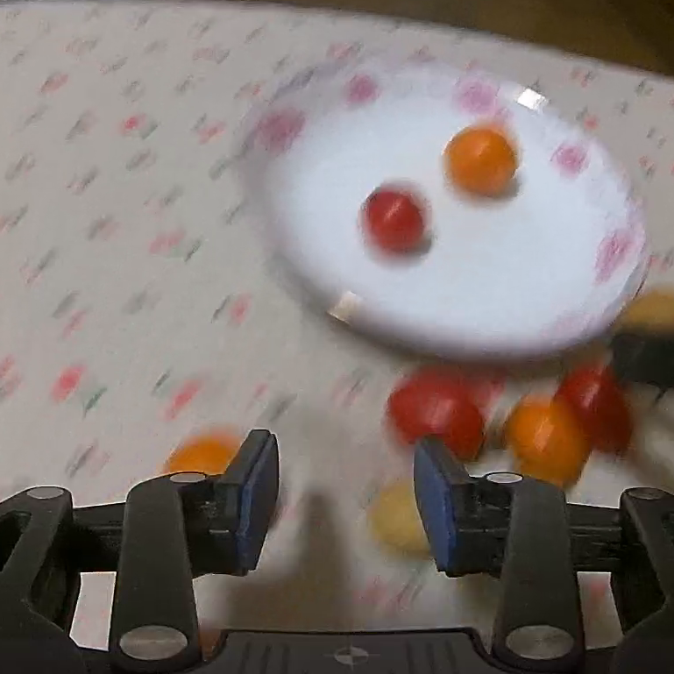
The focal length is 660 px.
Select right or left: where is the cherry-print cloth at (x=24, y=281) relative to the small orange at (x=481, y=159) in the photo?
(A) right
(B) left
(B)
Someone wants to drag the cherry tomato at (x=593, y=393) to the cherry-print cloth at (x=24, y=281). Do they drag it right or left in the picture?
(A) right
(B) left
(B)
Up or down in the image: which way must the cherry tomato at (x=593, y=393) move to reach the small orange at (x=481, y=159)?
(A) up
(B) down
(A)
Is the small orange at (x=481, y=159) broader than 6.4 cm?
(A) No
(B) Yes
(A)
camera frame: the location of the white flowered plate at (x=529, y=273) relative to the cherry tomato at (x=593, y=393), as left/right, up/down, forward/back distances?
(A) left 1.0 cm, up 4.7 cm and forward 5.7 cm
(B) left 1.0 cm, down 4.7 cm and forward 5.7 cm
(A)
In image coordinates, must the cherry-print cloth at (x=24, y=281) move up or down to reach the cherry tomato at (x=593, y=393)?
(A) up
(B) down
(B)
